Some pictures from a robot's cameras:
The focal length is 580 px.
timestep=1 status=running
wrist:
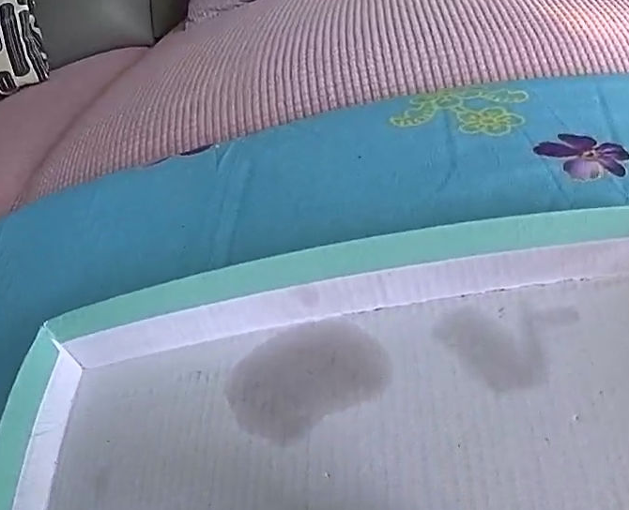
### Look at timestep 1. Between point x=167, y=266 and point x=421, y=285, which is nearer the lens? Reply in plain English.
I'd say point x=421, y=285.

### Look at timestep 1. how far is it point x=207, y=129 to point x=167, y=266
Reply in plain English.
roughly 17.8 cm

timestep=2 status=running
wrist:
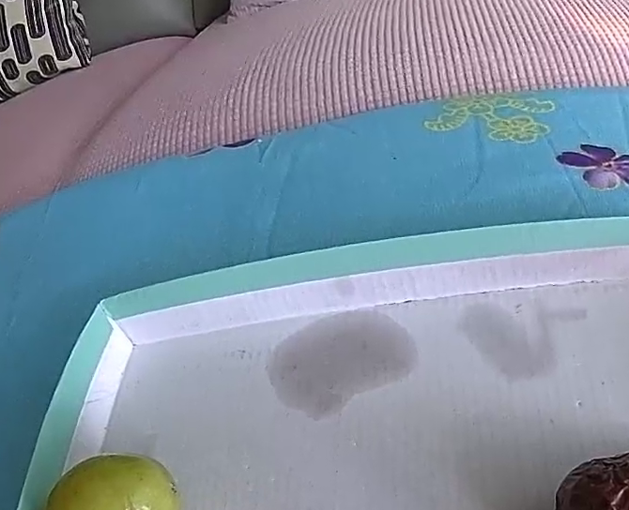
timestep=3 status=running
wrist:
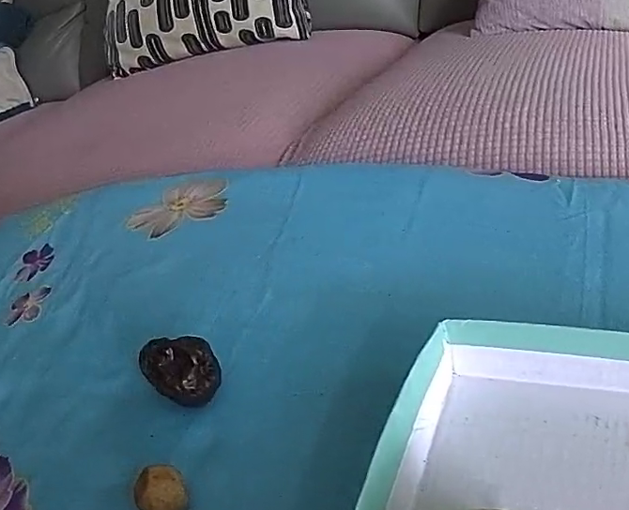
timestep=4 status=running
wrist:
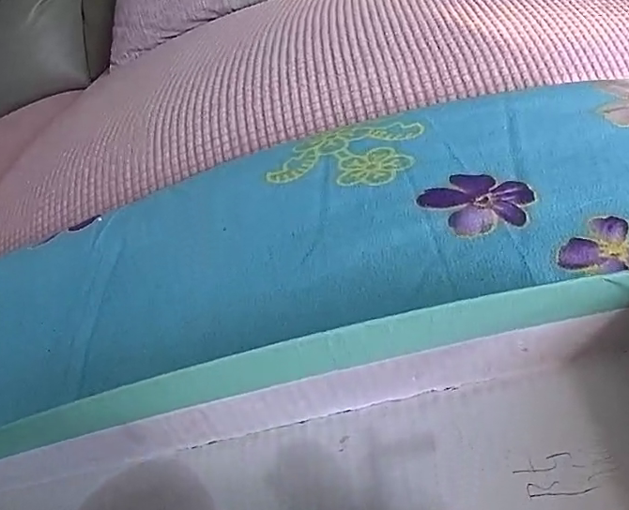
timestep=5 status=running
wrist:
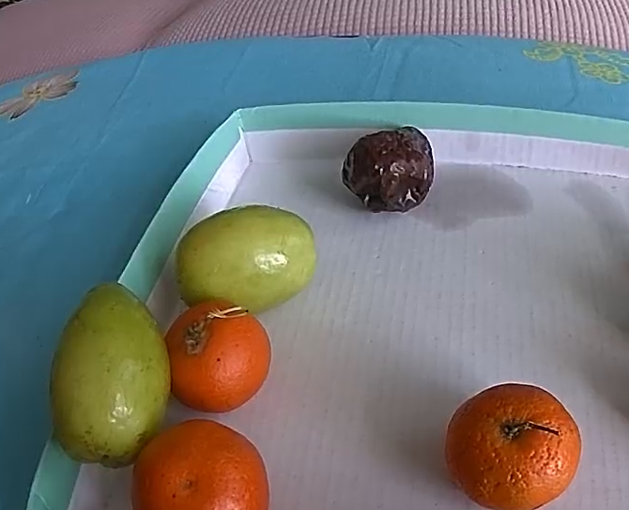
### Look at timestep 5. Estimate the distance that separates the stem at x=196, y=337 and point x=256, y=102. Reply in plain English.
My estimate is 21.8 cm.

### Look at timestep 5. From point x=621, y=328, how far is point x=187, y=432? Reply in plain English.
~15.1 cm

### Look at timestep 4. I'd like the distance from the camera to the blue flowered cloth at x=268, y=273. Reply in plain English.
Looks like 23.6 cm.

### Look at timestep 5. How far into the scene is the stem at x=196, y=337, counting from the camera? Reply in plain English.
That's 17.1 cm.

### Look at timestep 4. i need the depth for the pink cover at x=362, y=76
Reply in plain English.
About 38.0 cm from the camera.

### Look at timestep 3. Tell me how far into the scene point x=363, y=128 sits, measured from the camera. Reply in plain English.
About 52.0 cm from the camera.

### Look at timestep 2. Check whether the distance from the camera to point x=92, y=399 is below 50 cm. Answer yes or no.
Yes.

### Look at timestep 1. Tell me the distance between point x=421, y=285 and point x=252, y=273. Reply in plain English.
They're about 6.2 cm apart.

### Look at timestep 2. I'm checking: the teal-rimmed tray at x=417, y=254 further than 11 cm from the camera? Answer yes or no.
Yes.

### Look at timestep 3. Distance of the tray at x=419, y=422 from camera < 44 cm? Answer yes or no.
Yes.

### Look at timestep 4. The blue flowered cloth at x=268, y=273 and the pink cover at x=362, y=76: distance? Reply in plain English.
19.9 cm

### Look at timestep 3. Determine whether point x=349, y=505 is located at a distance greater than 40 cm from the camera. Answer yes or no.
No.

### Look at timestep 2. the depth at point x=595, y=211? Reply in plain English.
25.3 cm, roughly.

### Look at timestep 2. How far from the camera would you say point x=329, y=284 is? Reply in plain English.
It's 23.8 cm away.

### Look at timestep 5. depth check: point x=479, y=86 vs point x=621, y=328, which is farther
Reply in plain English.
Point x=479, y=86.

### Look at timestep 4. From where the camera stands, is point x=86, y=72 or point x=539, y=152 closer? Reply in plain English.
Going with point x=539, y=152.

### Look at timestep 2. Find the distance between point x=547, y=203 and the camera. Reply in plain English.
The camera is 26.6 cm from point x=547, y=203.

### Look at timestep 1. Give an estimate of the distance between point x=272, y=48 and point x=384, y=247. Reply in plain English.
I'd say 35.7 cm.

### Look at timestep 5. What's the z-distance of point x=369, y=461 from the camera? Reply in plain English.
It's roughly 16.2 cm from the lens.

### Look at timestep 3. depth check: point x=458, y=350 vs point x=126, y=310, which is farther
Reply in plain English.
Point x=126, y=310 is deeper.

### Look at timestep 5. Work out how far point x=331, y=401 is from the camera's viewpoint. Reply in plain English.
Looks like 18.0 cm.

